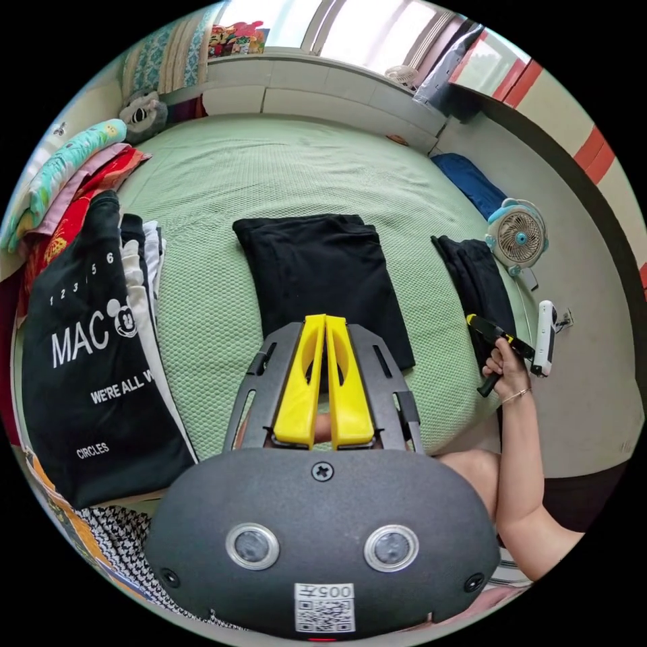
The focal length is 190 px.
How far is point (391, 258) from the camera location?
40.4 cm

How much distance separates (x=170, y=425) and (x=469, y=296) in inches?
25.29

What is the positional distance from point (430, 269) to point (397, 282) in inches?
4.93

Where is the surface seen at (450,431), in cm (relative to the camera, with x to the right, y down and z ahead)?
(26.8, 22.2, 32.8)

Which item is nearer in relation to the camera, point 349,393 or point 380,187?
point 349,393

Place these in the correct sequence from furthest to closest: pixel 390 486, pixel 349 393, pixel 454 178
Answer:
1. pixel 454 178
2. pixel 349 393
3. pixel 390 486

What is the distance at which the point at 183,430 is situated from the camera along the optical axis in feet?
0.616

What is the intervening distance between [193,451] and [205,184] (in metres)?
0.591

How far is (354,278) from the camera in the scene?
34.2 cm

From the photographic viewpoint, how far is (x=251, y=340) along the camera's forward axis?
27.5cm

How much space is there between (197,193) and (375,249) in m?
0.457

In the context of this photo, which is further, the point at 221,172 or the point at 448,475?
the point at 221,172

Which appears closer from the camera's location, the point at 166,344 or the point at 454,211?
the point at 166,344

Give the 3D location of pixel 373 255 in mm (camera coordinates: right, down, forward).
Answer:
(92, -147, 360)

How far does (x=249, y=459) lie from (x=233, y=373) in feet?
0.784

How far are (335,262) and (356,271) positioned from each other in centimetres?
4.4

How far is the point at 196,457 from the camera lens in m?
0.196

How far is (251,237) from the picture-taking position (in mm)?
292

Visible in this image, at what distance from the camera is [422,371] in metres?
0.338

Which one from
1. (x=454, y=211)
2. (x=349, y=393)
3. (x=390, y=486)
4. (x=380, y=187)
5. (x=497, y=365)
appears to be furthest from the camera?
(x=454, y=211)

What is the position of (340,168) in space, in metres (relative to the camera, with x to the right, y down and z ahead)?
(0.047, -0.561, 0.524)

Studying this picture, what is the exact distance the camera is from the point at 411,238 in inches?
18.02

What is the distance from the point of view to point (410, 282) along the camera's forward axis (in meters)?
0.397
